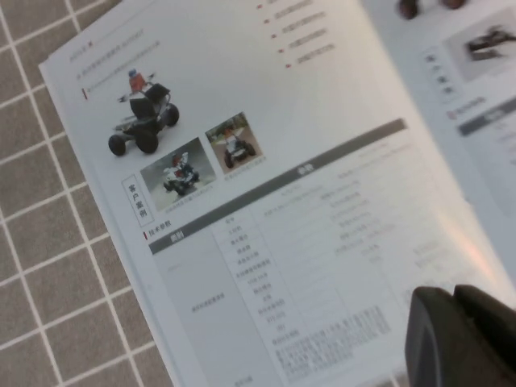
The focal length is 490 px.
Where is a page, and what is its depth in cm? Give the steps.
Location: (291, 207)
Edge pixels: (120, 255), (423, 126)
Size in the image = √((423 − 120)² + (255 − 126)²) = 329 px
Actual size ≈ 22.2 cm
Distance from the camera = focal length × actual size / size in the image = 490 × 22.2 / 329 = 33.1 cm
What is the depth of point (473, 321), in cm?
9.2
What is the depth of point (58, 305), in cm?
34.1
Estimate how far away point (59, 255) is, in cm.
34.7
